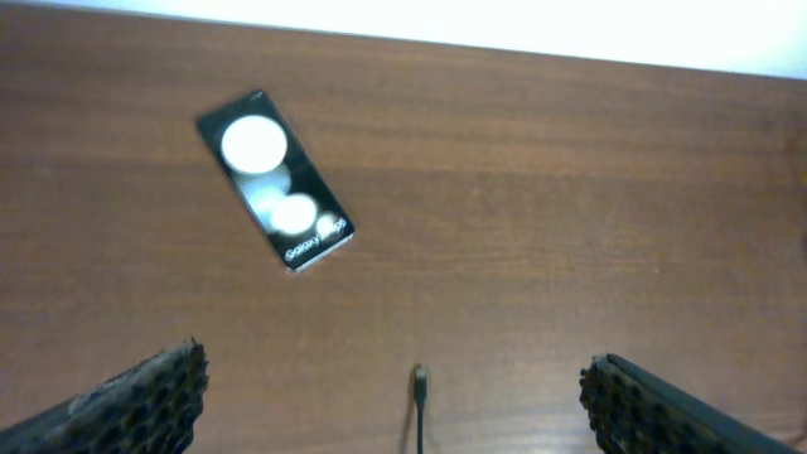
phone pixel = 278,180
